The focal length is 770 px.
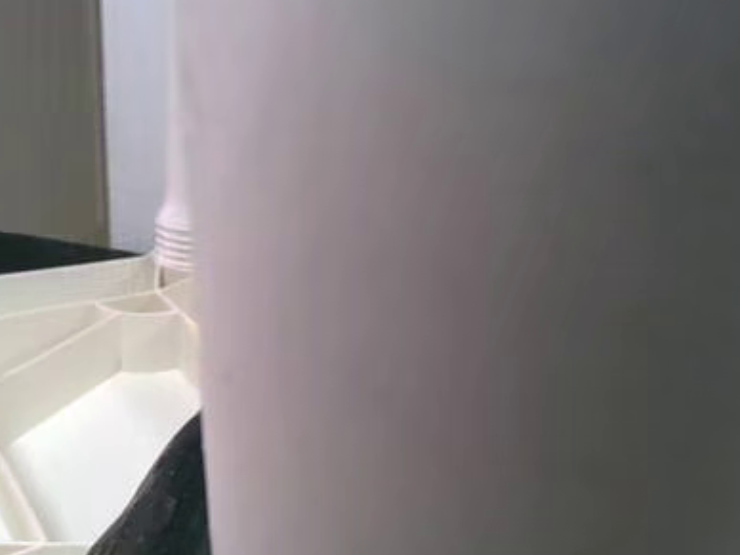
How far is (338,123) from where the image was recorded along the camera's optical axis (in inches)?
2.15

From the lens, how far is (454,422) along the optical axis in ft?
0.180

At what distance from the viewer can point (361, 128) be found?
5.4 cm

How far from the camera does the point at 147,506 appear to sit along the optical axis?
7.0 centimetres

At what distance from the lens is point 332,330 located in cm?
5.8

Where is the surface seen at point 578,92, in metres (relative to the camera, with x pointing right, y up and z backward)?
(0.013, 0.011, -0.048)

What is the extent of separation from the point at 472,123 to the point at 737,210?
0.058 feet

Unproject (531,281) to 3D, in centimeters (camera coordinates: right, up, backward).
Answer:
(1.1, 0.0, -5.2)

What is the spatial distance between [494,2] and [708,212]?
0.019m

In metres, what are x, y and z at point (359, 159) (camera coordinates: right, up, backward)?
(-0.001, 0.008, -0.054)

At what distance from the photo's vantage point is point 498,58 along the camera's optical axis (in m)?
0.049

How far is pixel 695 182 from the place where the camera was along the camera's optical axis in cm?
4.9

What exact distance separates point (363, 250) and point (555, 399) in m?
0.017

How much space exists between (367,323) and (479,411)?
0.010 m

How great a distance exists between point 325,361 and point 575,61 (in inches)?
1.08

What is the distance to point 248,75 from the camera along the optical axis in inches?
2.35

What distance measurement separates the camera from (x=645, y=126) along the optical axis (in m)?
0.048
